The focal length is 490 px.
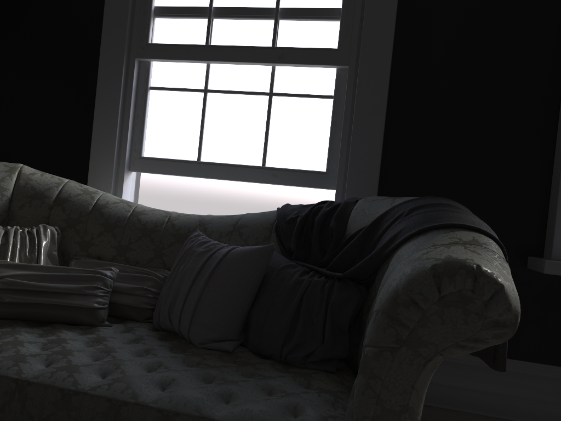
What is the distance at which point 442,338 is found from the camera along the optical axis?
1.21 m

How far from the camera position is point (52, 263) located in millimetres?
2375

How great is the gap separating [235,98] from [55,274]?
155cm

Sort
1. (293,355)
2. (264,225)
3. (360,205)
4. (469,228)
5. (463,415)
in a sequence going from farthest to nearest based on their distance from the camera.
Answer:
(463,415), (264,225), (360,205), (293,355), (469,228)

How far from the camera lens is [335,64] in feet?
9.31

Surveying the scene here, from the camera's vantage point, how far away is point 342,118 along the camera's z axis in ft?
9.45

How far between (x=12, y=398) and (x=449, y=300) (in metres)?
1.32

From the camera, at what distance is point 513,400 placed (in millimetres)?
2692

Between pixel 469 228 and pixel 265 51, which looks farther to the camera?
pixel 265 51

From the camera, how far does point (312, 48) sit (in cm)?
287

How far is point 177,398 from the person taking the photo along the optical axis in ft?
4.71

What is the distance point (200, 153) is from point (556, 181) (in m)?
2.06

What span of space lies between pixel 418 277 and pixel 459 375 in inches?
71.9

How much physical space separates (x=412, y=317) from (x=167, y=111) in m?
2.40

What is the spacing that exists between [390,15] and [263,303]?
1827 mm

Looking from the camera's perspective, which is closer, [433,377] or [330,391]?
[330,391]

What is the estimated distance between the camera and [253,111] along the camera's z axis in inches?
119

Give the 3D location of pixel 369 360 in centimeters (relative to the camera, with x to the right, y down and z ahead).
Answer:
(23, 37, 128)

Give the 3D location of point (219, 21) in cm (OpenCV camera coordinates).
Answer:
(-38, -124, 302)

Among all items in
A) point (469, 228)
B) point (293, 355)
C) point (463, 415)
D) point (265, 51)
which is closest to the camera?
point (469, 228)

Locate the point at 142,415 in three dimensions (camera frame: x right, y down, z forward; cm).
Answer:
(-40, 56, 140)

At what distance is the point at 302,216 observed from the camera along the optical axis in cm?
224
